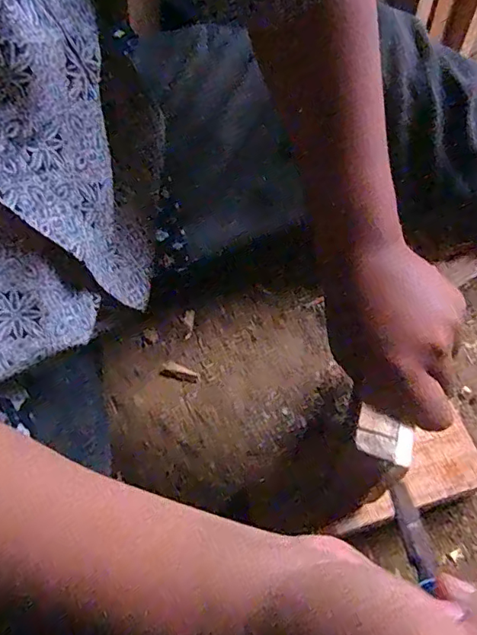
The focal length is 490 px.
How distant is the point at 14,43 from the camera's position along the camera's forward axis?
8.00 inches

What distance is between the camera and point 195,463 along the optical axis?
0.482 m

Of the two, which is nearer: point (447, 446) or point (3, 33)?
point (3, 33)

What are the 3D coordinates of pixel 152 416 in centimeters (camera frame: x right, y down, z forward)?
(-8.7, 10.0, 50.7)

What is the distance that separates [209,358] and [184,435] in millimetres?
83

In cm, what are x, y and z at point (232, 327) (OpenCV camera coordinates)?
(-0.6, 1.1, 55.3)

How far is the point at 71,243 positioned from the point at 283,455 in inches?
11.51

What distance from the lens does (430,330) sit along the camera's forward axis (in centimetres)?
31.4

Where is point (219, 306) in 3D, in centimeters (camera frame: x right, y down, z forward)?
(-2.2, -1.3, 57.0)

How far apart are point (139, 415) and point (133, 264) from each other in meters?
0.194

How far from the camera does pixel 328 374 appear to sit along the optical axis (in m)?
0.511

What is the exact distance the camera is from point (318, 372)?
51.5 centimetres

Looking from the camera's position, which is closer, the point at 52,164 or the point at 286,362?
the point at 52,164

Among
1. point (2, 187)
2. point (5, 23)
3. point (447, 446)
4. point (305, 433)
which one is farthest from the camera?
point (305, 433)

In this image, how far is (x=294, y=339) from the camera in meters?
0.538

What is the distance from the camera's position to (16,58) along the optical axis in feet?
0.684

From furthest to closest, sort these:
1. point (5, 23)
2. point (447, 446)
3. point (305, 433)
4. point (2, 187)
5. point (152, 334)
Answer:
1. point (152, 334)
2. point (305, 433)
3. point (447, 446)
4. point (2, 187)
5. point (5, 23)

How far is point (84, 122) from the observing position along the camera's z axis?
0.920ft

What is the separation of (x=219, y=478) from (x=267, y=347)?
143 mm

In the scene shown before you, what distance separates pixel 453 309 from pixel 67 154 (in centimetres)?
26.1

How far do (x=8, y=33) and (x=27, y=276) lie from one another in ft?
0.446

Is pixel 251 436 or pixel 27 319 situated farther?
pixel 251 436

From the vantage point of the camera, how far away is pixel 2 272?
0.284 meters
